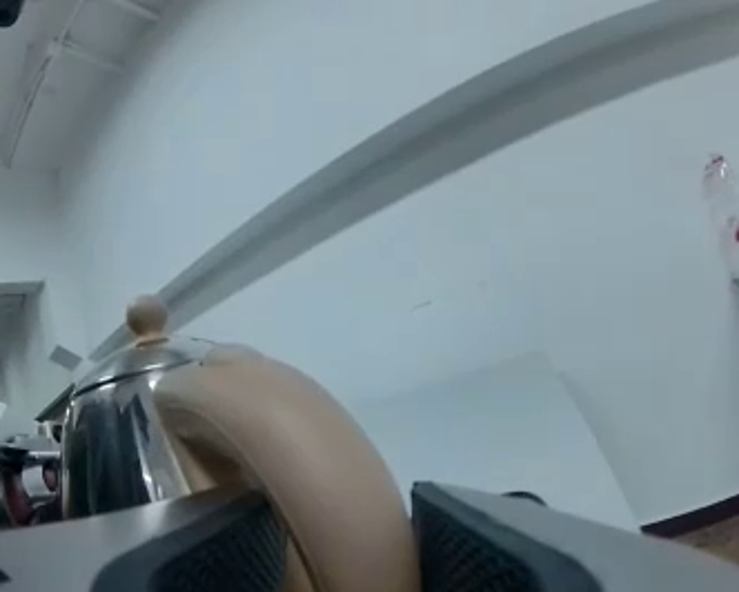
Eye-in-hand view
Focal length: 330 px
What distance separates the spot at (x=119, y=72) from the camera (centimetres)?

159.6 cm

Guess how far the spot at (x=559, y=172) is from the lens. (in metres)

0.857 m

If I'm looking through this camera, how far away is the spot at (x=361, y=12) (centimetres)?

91.9 cm

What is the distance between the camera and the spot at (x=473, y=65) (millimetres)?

792 mm

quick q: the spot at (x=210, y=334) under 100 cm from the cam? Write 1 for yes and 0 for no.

0

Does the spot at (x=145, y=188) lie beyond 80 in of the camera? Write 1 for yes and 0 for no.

0

